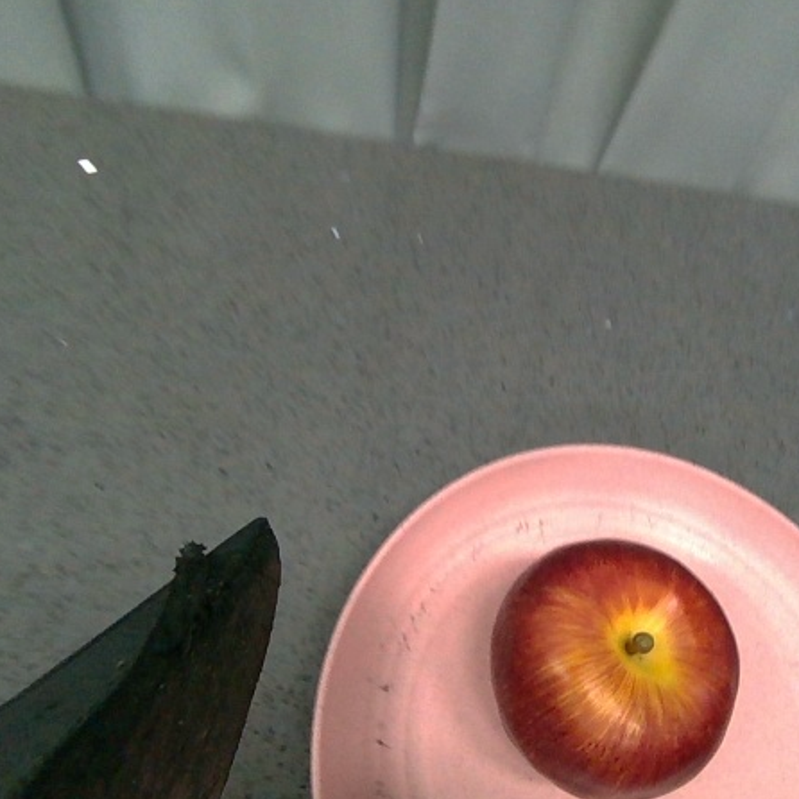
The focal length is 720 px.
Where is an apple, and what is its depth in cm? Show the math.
Location: (615, 660)
Edges: (491, 670), (738, 670)
Apparent size = 738 - 491 = 247 px
Actual size ≈ 7.6 cm
Depth = focal length * actual size / apparent size = 720 * 7.6 / 247 = 22.2 cm
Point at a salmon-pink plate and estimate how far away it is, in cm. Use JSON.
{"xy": [416, 756], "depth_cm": 24.4}
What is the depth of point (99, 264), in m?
0.35
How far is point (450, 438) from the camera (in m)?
0.33
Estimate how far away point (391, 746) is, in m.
0.24
